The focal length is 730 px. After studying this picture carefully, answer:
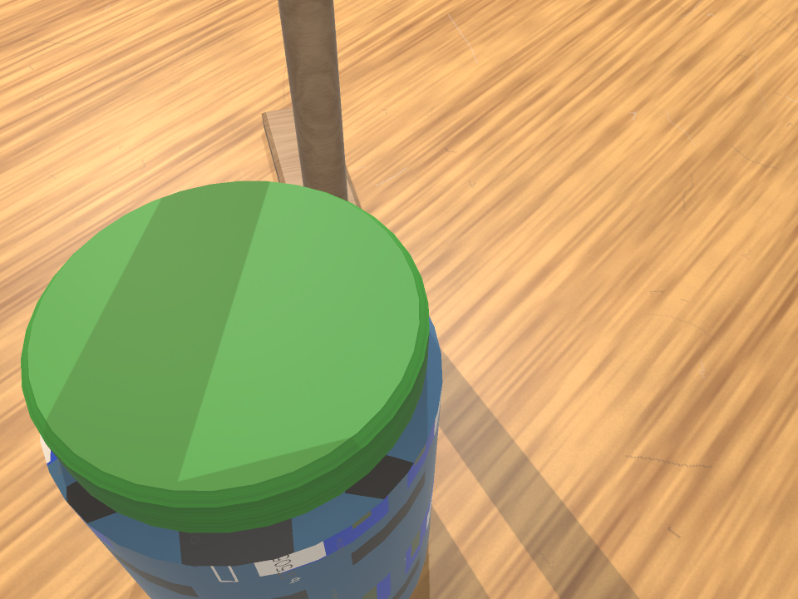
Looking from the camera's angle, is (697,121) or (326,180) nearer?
(326,180)

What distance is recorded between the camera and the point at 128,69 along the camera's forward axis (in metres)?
0.39

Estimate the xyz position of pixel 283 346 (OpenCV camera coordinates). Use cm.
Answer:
(-2.1, 0.9, 13.6)

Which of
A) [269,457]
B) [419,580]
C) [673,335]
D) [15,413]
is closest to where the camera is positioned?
[269,457]

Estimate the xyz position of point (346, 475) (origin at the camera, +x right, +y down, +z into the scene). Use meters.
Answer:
(-0.009, 0.031, 0.127)

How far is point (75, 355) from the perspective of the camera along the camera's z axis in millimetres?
134

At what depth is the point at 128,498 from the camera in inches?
4.70

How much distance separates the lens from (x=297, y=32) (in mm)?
225

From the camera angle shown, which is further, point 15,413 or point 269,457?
point 15,413

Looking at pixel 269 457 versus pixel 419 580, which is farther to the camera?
pixel 419 580

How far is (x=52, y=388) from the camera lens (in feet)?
0.43

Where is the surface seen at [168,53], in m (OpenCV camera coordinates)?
(-0.126, -0.134, 0.396)

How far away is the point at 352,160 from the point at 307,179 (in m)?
0.07

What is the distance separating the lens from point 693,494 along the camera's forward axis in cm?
23.7

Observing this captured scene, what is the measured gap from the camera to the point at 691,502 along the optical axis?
9.27 inches

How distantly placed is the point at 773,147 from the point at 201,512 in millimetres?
328

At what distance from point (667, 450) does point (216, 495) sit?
0.18 metres

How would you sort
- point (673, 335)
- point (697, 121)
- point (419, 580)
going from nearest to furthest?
point (419, 580) < point (673, 335) < point (697, 121)

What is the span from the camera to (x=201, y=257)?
14.9 cm

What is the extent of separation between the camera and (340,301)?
5.60 inches

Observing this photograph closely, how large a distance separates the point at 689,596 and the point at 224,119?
28.6cm

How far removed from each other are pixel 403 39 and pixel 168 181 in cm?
15.9

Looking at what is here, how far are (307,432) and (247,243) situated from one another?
47 mm
